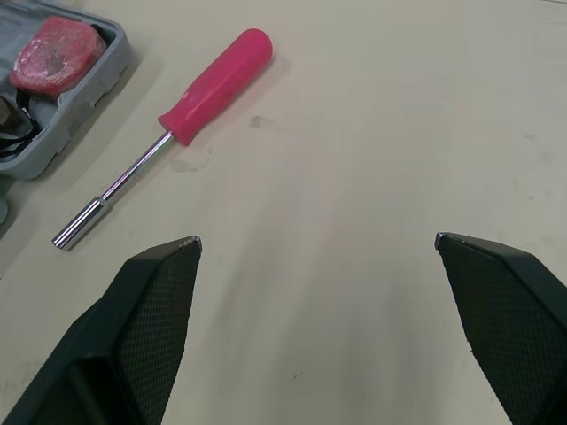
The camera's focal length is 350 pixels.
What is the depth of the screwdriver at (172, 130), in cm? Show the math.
Real size ~ 17.6 cm
Edges: (57, 246), (267, 36)
Size in pixels = sqrt((267 - 57)**2 + (246 - 36)**2) = 297 px
Distance from the camera = focal length * real size / size in pixels = 350 * 17.6 / 297 = 20.7 cm
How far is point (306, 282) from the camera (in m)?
0.170
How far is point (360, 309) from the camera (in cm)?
15.9
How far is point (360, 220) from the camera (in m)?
0.180
